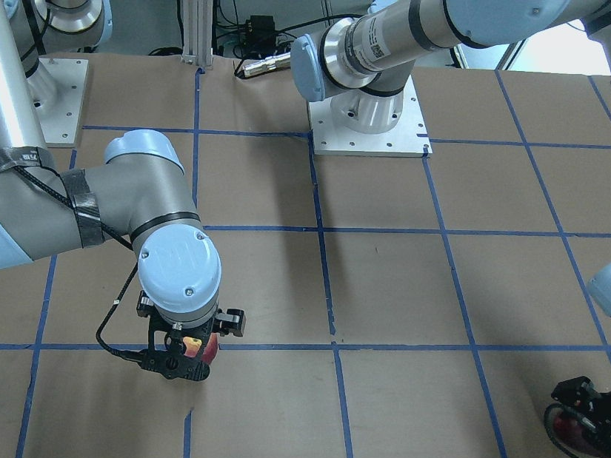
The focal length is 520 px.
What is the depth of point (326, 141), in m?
1.083
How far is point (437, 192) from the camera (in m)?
1.042
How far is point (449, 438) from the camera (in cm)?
79.8
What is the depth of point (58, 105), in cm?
109.0
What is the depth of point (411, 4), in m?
0.693
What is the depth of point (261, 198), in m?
1.011
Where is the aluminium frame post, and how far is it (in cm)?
(197, 16), 109.2 cm
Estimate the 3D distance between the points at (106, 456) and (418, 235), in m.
0.679
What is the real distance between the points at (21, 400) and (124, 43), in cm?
190.0
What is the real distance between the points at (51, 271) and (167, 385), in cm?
29.4
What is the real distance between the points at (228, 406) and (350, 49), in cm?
59.8
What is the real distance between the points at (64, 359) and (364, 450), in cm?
49.3
